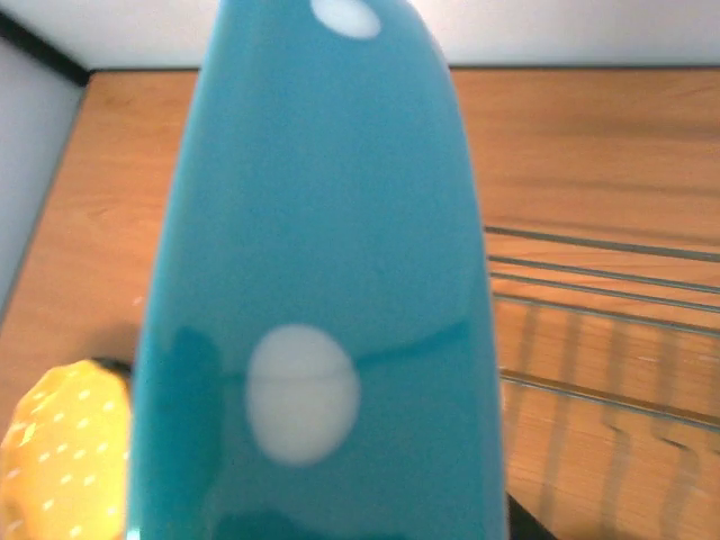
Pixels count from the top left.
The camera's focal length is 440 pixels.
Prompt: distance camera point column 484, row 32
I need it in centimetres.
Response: 37.2 cm

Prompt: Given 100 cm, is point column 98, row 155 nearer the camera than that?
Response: Yes

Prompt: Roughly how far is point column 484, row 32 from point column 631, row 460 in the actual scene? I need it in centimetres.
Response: 34.9 cm

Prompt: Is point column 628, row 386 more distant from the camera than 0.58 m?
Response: No

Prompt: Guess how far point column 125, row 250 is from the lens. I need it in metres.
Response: 0.518 m

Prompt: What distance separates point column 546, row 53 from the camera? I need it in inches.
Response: 14.8 in

